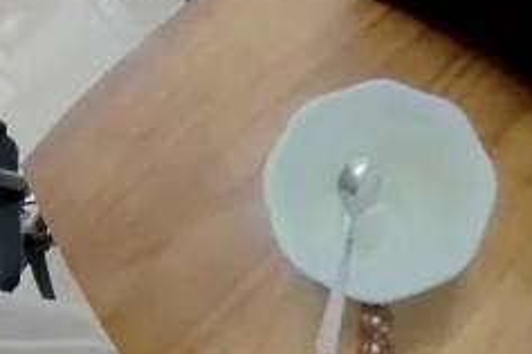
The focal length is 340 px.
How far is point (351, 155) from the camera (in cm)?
15.9
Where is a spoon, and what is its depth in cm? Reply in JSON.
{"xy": [349, 252], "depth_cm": 14.4}
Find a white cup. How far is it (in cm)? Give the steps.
Pixel: (438, 184)
Opposite edges: (276, 143), (482, 238)
Apparent size = √((482 - 276)² + (238 - 143)²) = 227 px
Physical size ≈ 10.2 cm
Depth = focal length × physical size / apparent size = 340 × 10.2 / 227 = 15.3 cm
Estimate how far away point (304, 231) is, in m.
0.148
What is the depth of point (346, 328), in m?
0.212
